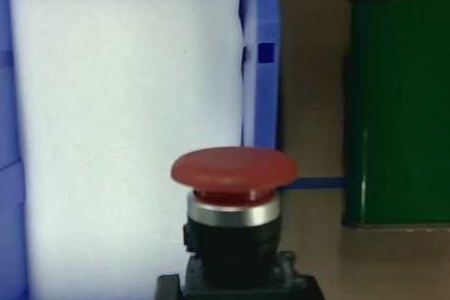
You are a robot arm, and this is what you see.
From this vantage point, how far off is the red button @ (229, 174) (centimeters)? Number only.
13.4
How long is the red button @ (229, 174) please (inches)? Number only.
1.5
